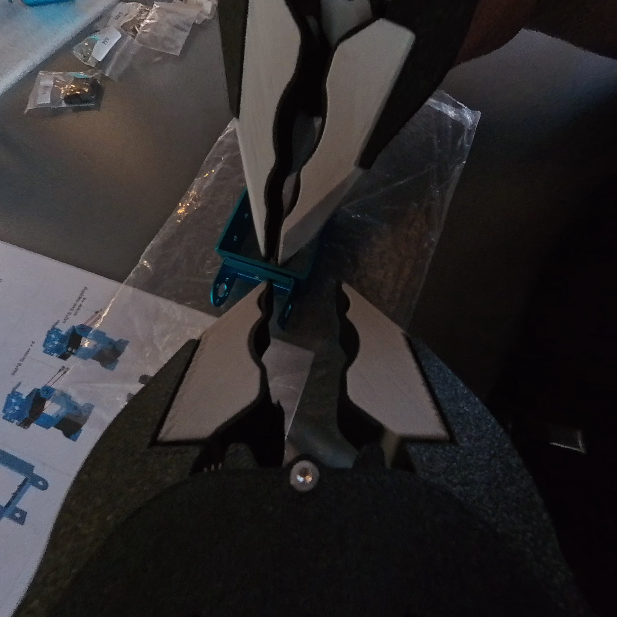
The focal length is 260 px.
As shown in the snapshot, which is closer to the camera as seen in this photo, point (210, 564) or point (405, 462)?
point (210, 564)

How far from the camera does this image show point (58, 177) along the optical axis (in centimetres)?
19.7

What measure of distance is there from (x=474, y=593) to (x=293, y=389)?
11.4 centimetres

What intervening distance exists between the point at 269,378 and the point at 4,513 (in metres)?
0.15

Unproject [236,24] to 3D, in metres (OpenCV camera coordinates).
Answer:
(-0.028, -0.109, 0.099)

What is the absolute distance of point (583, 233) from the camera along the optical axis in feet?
0.54

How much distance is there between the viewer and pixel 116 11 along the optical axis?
24.3cm

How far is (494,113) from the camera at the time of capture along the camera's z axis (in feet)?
0.64

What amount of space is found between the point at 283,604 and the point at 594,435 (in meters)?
0.15

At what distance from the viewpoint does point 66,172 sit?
0.20 meters

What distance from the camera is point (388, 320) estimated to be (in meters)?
0.10

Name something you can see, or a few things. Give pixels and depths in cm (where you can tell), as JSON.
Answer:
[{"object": "clear plastic bag", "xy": [384, 217]}, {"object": "printed instruction sheet", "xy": [50, 317], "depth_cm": 16.6}, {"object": "teal metal bracket", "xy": [254, 270], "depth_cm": 14.5}]

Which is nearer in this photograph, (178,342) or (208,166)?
(178,342)

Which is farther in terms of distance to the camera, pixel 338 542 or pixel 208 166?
pixel 208 166

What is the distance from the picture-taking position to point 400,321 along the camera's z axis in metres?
0.16

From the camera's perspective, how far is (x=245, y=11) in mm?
97

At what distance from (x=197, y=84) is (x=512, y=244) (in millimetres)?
272

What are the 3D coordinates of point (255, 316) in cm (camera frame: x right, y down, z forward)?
(-2.1, 0.3, 10.4)
